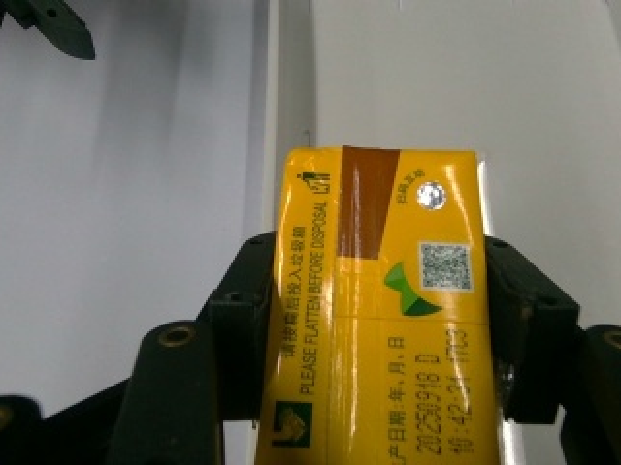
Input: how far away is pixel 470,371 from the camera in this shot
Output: 2.9 inches.
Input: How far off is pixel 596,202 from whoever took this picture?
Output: 7.6 inches.
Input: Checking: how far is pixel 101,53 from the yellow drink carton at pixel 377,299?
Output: 9.7 inches.
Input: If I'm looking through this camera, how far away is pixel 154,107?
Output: 9.3 inches.
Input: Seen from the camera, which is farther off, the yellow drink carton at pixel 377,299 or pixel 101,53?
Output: Pixel 101,53.
